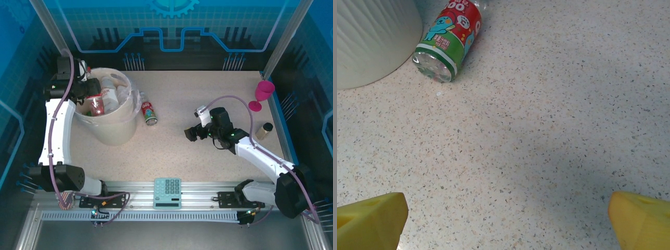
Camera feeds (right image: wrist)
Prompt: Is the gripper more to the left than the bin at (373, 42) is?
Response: no

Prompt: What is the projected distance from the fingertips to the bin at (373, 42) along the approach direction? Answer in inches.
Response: 8.7 in forward.

